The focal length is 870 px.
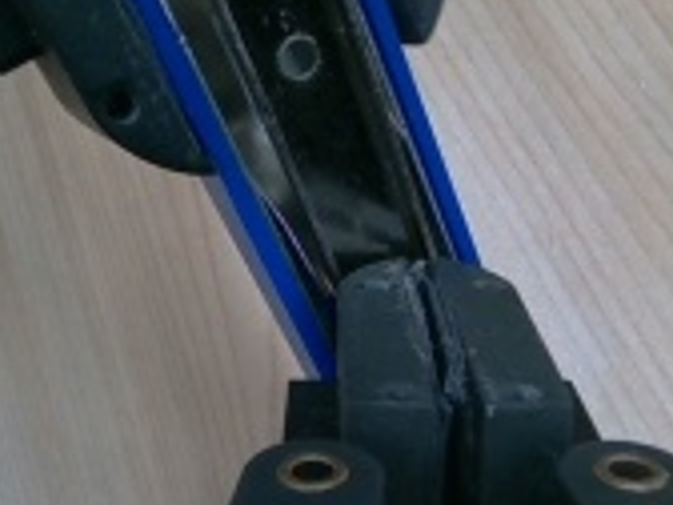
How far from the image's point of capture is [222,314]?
17.3cm

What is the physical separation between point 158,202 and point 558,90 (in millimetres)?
92

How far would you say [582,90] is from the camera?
0.645 ft

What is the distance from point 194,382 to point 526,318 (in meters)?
0.09

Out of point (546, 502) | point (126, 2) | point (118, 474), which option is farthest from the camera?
point (118, 474)

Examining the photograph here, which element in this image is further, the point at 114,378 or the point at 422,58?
the point at 422,58

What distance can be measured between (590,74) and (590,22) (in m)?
0.01

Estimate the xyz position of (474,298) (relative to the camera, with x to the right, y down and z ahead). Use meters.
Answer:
(0.014, 0.005, 0.091)

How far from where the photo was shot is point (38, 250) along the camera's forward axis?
0.18 m

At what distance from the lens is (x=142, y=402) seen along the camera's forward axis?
0.541 feet

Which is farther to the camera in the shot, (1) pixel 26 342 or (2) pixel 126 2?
(1) pixel 26 342

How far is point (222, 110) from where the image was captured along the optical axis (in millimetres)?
103

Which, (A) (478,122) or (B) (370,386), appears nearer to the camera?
(B) (370,386)

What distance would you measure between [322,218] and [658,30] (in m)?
0.13

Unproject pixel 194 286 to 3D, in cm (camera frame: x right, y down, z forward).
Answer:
(-2.9, 0.7, 17.6)

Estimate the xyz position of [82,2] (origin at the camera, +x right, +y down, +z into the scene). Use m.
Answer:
(-0.026, -0.026, 0.091)

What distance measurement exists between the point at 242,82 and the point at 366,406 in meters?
0.05

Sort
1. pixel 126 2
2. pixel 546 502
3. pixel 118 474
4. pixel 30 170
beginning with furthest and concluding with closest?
pixel 30 170 → pixel 118 474 → pixel 126 2 → pixel 546 502

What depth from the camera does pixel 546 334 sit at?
0.17 m

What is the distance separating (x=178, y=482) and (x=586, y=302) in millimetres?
87

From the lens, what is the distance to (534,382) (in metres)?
0.08

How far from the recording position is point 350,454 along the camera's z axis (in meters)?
0.07

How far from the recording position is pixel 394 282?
0.308ft
